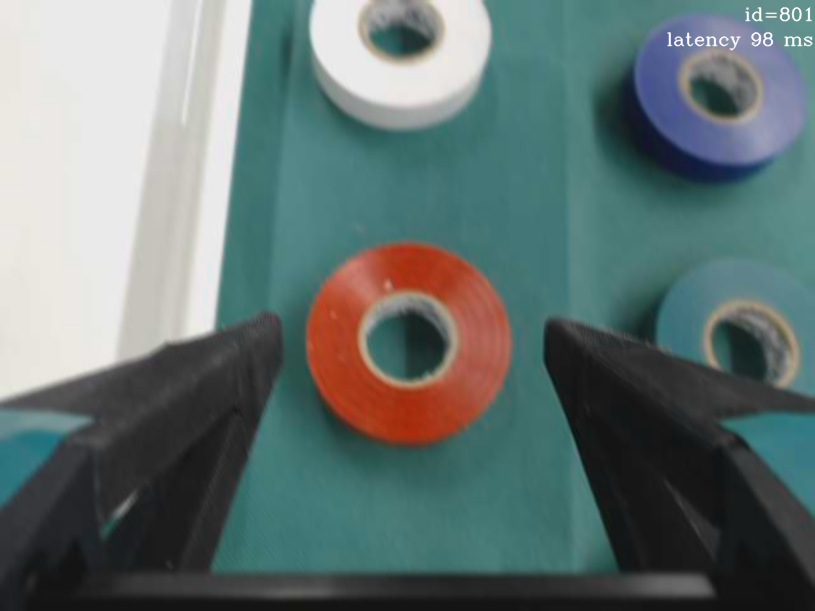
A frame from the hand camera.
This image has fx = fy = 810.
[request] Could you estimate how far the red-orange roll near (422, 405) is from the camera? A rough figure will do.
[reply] 29 centimeters.
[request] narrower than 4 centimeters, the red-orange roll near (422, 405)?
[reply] No.
